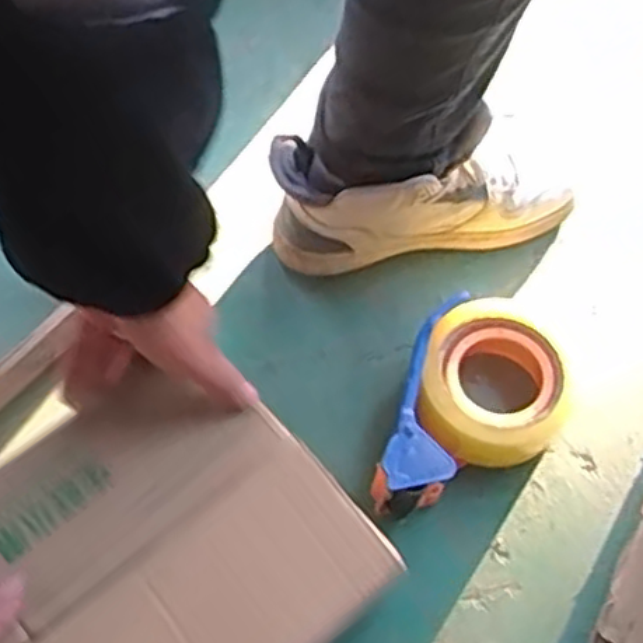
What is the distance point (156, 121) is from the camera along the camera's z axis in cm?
35.0

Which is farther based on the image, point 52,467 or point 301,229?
point 301,229

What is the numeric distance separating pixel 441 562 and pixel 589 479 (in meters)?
0.117

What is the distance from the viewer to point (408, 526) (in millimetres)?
568

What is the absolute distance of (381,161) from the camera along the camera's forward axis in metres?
0.558

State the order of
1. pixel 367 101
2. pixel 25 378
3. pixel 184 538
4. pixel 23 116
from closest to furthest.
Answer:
pixel 23 116 → pixel 184 538 → pixel 367 101 → pixel 25 378

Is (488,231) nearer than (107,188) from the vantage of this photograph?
No

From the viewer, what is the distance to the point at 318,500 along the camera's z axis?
472mm

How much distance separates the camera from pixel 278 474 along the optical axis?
0.477 meters

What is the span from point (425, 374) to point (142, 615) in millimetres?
239

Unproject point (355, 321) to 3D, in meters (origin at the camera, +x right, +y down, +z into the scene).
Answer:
(0.025, 0.000, 0.649)

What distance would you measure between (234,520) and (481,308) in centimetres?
23.4

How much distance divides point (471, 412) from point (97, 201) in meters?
0.296

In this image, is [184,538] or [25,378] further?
[25,378]

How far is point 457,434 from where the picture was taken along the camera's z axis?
0.552 m

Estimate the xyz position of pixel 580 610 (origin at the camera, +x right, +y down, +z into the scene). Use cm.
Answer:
(16.3, 18.2, 54.7)

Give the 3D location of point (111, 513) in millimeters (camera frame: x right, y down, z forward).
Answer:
(-116, 106, 470)

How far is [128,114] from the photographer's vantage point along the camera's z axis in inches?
13.45

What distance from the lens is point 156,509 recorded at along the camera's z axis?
1.543 feet

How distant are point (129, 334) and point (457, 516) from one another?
0.264m

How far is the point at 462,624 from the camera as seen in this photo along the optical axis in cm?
54.7

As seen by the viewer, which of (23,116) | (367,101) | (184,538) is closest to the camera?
(23,116)

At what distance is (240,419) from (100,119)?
0.678 ft
